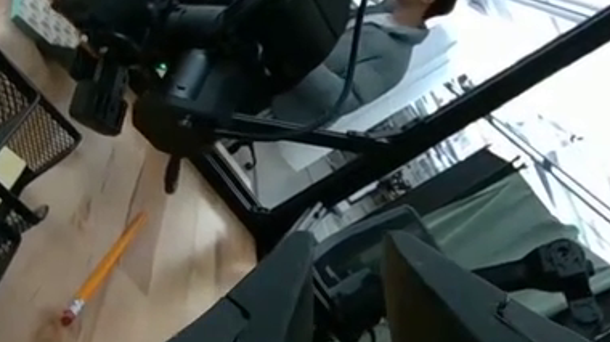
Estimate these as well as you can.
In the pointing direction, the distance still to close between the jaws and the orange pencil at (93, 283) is 214 mm.
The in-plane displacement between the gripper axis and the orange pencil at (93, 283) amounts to 161 mm to the left and 143 mm down.
